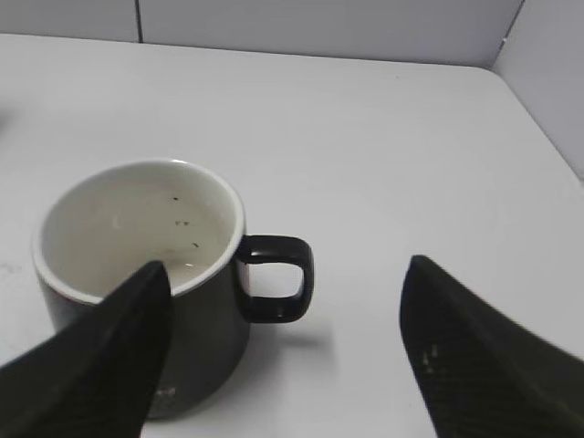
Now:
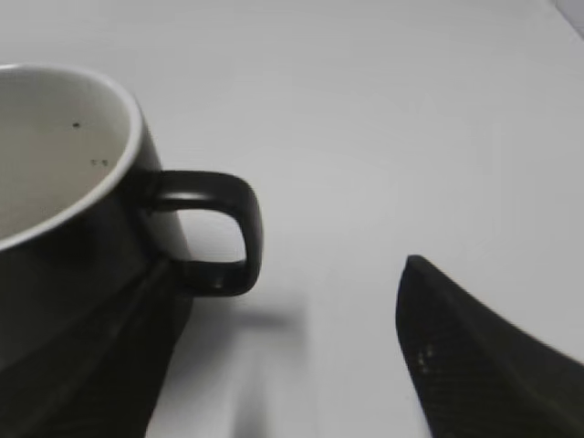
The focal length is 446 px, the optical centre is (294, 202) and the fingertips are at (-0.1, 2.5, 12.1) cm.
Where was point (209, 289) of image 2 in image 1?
[271, 318]
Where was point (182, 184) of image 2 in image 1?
[263, 245]
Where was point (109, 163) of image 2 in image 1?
[189, 224]
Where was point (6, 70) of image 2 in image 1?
[134, 163]
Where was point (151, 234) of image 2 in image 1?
[240, 280]
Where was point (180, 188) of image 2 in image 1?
[262, 247]
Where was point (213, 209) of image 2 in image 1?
[284, 262]
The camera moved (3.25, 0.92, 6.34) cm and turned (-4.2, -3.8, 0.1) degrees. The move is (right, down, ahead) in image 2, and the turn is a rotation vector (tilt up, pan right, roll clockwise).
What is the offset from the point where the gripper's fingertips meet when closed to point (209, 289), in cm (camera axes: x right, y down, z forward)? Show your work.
Match in image 1: (271, 318)
Lens distortion: small
Corrected for the turn = (271, 318) rotated by (4.2, 3.8, -0.1) degrees = (301, 284)
Disparity in x = 301 - 209 = 92 px
Pixels from centre = 301 - 294 = 7 px
Depth = (focal length * move right - pixels from centre * move ahead) / disparity = (446 * 3.25 - 7 * 6.34) / 92 = (1449.5 - 44.38) / 92 = 1405.12 / 92 = 15.3 cm
Right of the camera = (x - centre x) * depth / focal length = (209 - 294) * 15.3 / 446 = -2.9 cm
Down from the camera = (y - centre y) * depth / focal length = (289 - 202) * 15.3 / 446 = 3.0 cm
From the fingertips = (right, down, depth) - fingertips = (-2.9, 3.0, 15.3) - (-0.1, 2.5, 12.1) = (-2.8, 0.5, 3.2) cm
Between the fingers? no
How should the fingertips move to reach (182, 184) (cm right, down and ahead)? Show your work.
Match in image 1: (263, 245)
Lens distortion: small
Corrected for the turn = (263, 245) rotated by (4.2, 3.8, -0.1) degrees = (293, 212)
Disparity in x = 293 - 182 = 111 px
Pixels from centre = 293 - 294 = -1 px
Depth = (focal length * move right - pixels from centre * move ahead) / disparity = (446 * 3.25 - (-1) * 6.34) / 111 = (1449.5 - (-6.34)) / 111 = 1455.84 / 111 = 13.1 cm
Right of the camera = (x - centre x) * depth / focal length = (182 - 294) * 13.1 / 446 = -3.3 cm
Down from the camera = (y - centre y) * depth / focal length = (184 - 202) * 13.1 / 446 = -0.5 cm
From the fingertips = (right, down, depth) - fingertips = (-3.3, -0.5, 13.1) - (-0.1, 2.5, 12.1) = (-3.2, -3.0, 1.0) cm
Between the fingers? no
